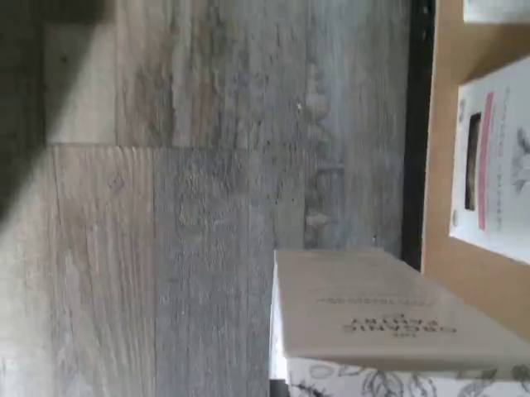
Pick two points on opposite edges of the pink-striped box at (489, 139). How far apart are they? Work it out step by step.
Physical span ≈ 12.1 cm
Edge pixels: (489, 74), (489, 250)
Apparent span = 250 - 74 = 176 px
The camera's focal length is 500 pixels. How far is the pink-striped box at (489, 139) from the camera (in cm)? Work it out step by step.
Distance = focal length · physical span / apparent span = 500 · 12.1 / 176 = 34.4 cm
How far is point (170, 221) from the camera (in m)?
0.470
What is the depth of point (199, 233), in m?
0.473
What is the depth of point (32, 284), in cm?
46.9
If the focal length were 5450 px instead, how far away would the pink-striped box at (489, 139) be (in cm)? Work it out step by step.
Distance = focal length · physical span / apparent span = 5450 · 12.1 / 176 = 374.7 cm
